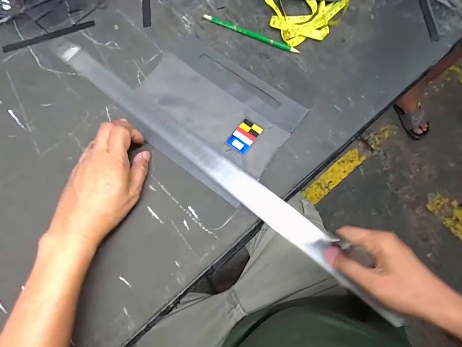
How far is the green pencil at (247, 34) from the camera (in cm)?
42.2
